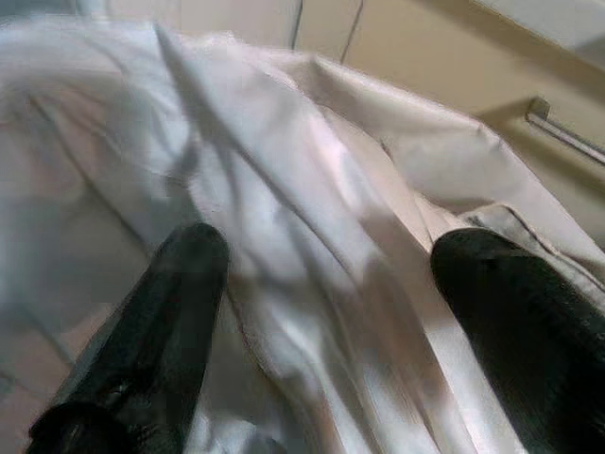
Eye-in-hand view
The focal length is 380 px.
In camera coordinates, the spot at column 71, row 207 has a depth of 14.1 cm.
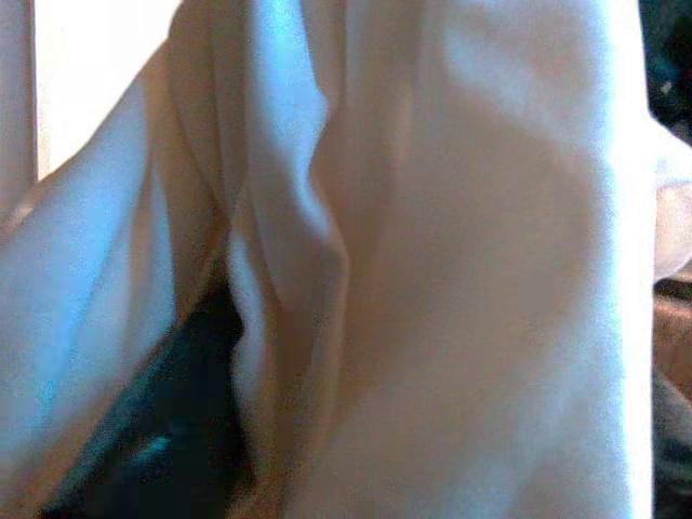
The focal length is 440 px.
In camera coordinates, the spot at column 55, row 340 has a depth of 7.1 cm.
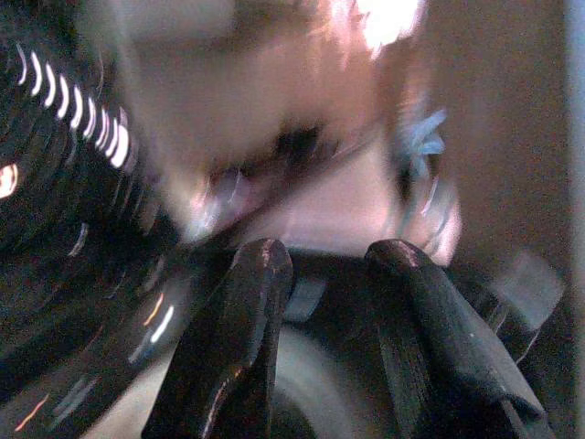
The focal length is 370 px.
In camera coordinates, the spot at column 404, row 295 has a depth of 7.5 cm.
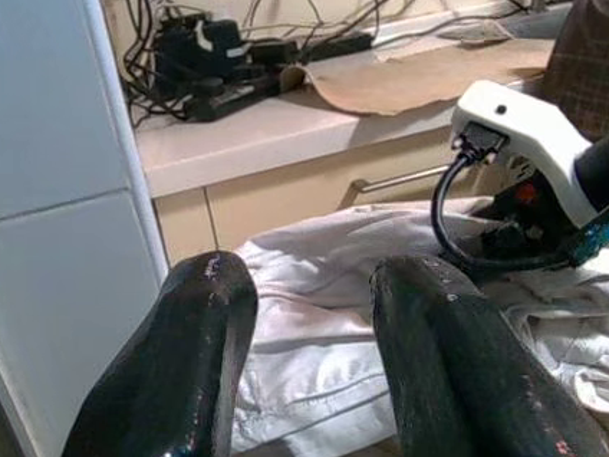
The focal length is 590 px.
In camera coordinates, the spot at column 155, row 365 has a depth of 6.5 cm.
